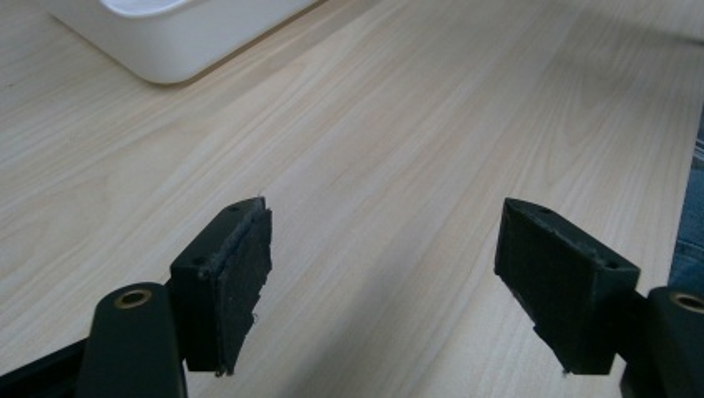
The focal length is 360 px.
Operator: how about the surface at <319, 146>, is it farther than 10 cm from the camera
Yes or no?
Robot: Yes.
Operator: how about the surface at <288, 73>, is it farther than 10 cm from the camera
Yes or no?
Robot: Yes.
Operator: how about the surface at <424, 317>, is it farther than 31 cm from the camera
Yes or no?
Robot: No.
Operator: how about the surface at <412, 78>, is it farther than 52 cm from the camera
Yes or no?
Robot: No.
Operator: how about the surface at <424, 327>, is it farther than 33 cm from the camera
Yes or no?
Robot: No.
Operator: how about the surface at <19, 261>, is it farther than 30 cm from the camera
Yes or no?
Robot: No.
